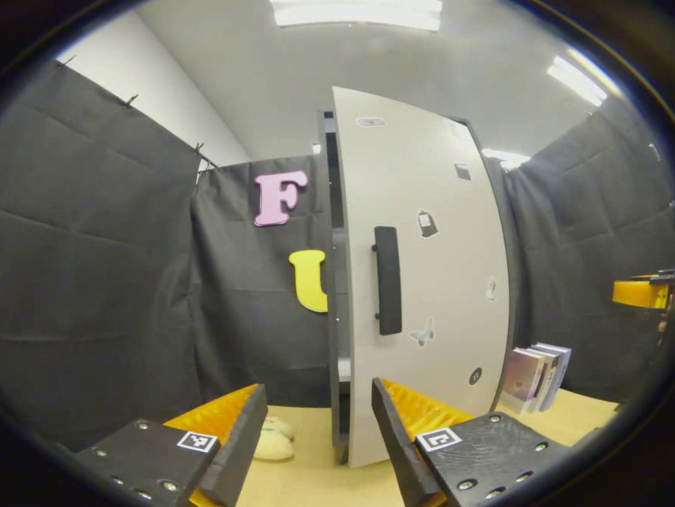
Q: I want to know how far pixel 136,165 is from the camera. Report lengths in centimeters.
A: Around 17.5 centimeters.
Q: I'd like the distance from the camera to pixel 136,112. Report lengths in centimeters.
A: Around 16.0 centimeters.
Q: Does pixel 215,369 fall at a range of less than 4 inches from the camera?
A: No.
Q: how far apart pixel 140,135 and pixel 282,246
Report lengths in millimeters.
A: Around 233 millimeters.
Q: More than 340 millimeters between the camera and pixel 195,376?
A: No.
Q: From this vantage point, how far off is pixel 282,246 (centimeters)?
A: Around 27.6 centimeters.
